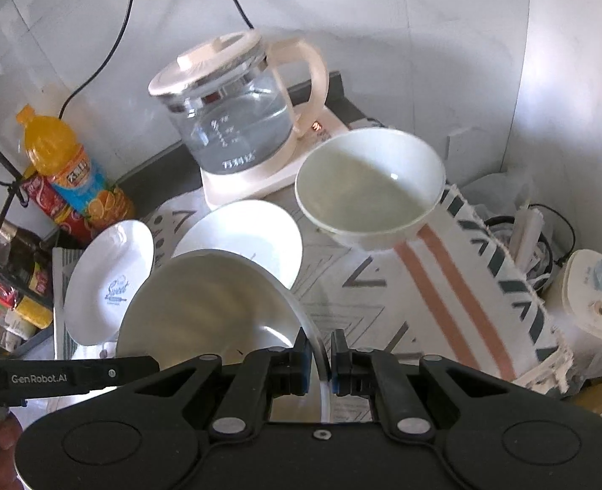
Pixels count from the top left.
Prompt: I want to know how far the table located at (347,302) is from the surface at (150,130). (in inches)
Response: 17.0 inches

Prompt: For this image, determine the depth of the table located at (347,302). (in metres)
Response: 0.314 metres

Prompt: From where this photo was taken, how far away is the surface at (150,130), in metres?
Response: 0.474 metres

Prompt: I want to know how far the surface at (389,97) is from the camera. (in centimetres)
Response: 59.3 centimetres

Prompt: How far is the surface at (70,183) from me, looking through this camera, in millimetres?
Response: 382 millimetres

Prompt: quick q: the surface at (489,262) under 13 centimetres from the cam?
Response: no

